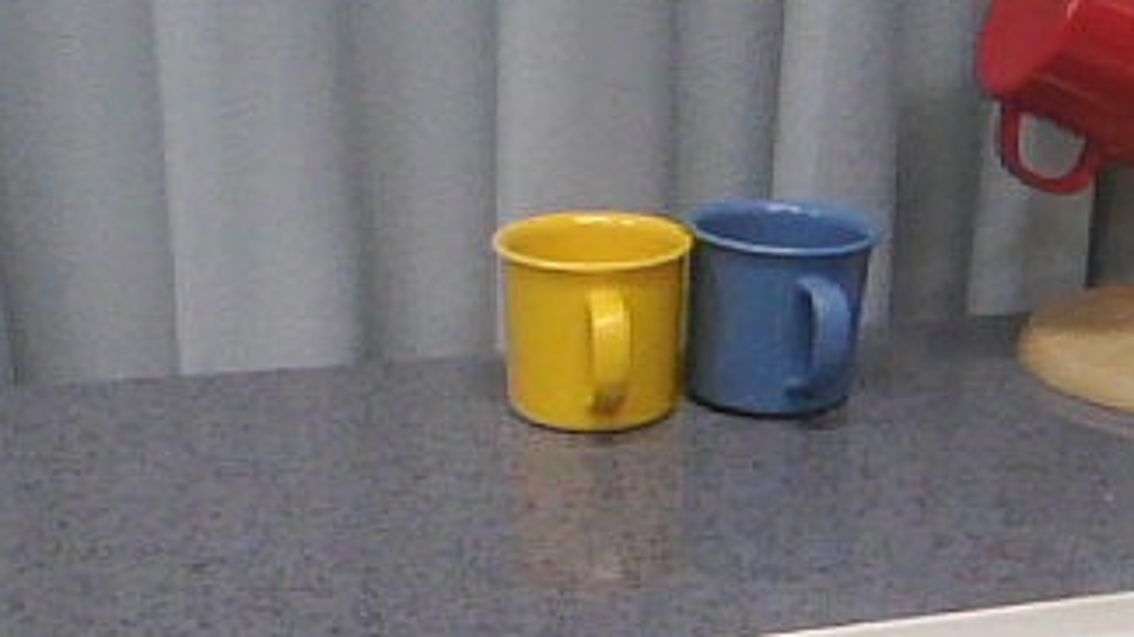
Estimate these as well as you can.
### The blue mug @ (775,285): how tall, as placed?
7.0 centimeters.

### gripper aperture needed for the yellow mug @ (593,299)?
6.7 centimeters.

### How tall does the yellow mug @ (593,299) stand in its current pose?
6.8 centimeters.

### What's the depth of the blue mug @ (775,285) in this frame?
64.6 centimeters.

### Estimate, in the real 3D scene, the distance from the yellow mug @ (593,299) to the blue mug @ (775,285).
7.2 centimeters.

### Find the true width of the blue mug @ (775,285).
6.7 centimeters.

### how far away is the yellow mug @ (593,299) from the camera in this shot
62.8 centimeters.

